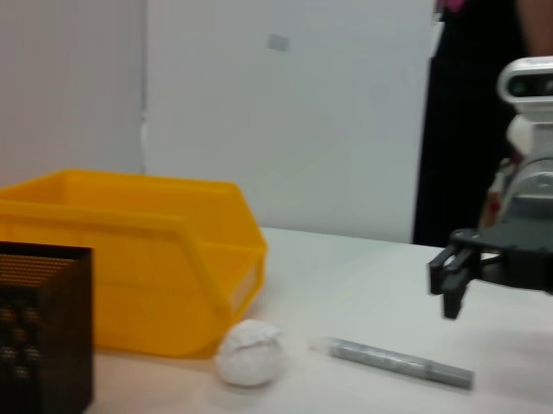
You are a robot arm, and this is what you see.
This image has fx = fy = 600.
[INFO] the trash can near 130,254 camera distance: 46.5 centimetres
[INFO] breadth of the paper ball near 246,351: 5.0 centimetres
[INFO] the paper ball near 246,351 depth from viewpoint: 43.6 centimetres
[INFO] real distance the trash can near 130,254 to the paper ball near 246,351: 11.5 centimetres
